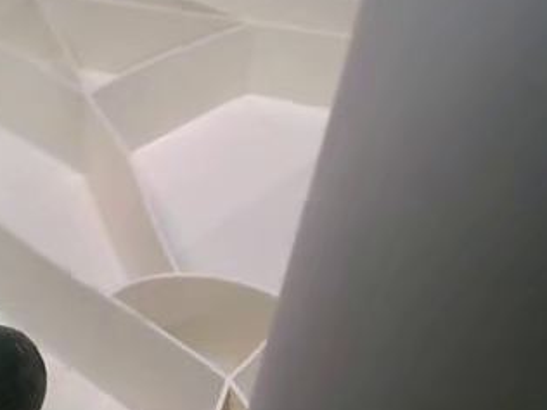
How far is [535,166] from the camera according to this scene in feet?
0.180

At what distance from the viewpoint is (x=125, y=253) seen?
17.8 centimetres

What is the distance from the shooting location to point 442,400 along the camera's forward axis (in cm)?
6.2

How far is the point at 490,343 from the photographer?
0.059 metres

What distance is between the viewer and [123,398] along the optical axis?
0.141 metres

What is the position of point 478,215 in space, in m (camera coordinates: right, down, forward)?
(0.016, 0.001, 0.058)

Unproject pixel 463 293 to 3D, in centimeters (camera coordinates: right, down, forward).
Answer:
(1.5, 0.7, 5.9)

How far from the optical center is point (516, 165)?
5.5cm

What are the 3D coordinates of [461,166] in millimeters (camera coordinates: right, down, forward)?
(15, -3, 59)

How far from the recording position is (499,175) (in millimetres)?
56

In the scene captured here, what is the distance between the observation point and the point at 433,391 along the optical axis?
0.062m

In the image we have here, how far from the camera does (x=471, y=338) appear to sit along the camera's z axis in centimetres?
6.0
